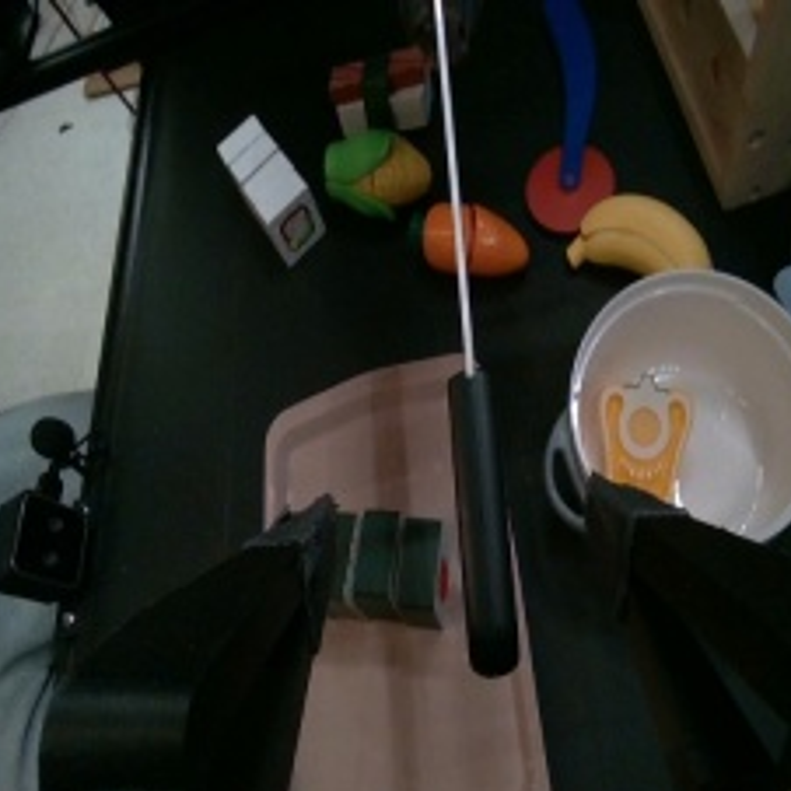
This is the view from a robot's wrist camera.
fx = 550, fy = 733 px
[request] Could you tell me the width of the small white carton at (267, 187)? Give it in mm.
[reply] 42 millimetres
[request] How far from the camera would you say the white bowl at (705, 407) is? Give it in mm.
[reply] 304 millimetres
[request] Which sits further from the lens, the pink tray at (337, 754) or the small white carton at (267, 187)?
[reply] The small white carton
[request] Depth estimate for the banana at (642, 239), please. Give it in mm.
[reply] 341 millimetres
